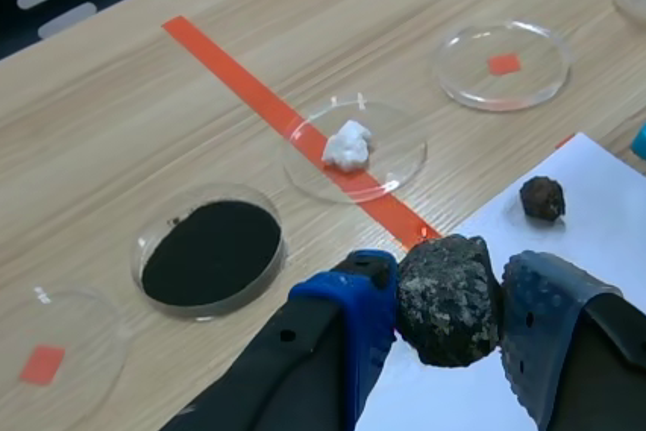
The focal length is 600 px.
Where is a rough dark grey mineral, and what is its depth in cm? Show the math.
Pixel: (449, 293)
Opposite edges: (448, 237), (448, 366)
Span in the image = 366 - 237 = 129 px
Physical span ≈ 3.0 cm
Depth = focal length * physical span / span in the image = 600 * 3.0 / 129 = 14.0 cm
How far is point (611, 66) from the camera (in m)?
0.40
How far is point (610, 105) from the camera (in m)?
0.38
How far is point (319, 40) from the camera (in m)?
0.45
